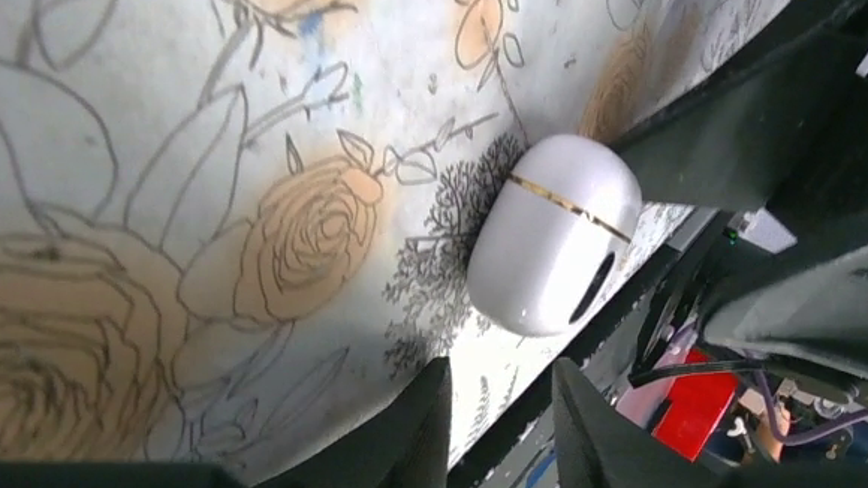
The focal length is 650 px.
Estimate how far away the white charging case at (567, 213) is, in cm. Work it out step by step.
Real span ≈ 4.3 cm
Endpoints: (509, 330), (601, 145)
Span in the image = √((601 - 509)² + (330 - 145)²) = 207 px
Distance from the camera = focal length · real span / span in the image = 650 · 4.3 / 207 = 13.5 cm
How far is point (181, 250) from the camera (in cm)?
7.3
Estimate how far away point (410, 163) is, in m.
0.104
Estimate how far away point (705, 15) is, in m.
0.207
